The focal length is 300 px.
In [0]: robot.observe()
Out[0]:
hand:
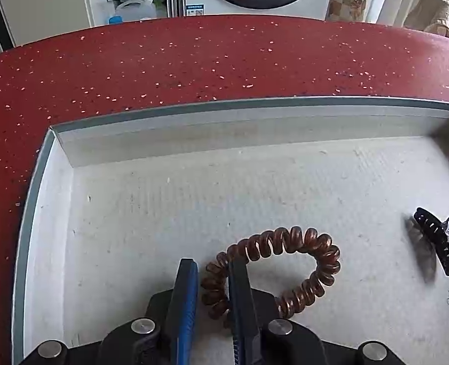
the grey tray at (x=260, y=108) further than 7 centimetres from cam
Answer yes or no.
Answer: Yes
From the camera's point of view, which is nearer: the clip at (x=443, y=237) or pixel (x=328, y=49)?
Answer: The clip at (x=443, y=237)
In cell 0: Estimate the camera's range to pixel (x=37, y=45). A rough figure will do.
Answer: 26 centimetres
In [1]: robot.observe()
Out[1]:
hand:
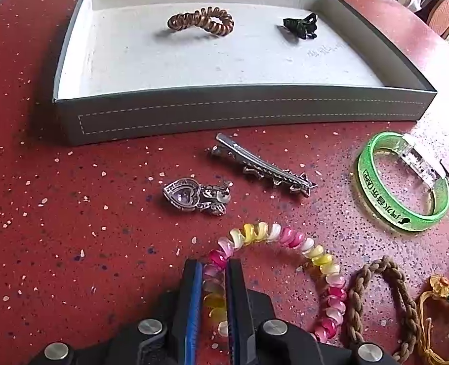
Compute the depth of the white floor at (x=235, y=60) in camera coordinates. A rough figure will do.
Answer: 23 centimetres
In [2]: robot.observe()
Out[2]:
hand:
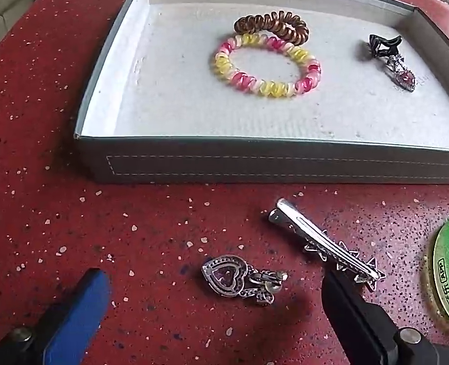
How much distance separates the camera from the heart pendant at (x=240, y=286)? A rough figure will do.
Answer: 12 centimetres
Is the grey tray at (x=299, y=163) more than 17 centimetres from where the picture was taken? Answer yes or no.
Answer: No
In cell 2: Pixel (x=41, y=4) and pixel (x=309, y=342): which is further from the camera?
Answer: Pixel (x=41, y=4)
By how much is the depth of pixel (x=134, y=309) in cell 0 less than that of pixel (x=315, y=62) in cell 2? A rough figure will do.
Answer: 7 centimetres
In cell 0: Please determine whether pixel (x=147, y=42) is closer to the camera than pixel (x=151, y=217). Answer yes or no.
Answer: No
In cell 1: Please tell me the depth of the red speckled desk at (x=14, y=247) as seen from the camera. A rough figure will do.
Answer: 13 centimetres
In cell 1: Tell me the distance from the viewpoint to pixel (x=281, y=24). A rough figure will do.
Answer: 29 centimetres
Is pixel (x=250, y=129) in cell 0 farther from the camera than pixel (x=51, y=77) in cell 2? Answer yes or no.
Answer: No
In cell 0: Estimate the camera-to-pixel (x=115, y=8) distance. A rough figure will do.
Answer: 96 centimetres
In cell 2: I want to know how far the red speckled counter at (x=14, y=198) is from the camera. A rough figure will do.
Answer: 14 centimetres
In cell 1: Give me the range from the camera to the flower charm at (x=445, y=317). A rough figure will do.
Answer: 14 centimetres
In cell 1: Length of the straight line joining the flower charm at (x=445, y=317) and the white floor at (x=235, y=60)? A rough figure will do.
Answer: 24 centimetres
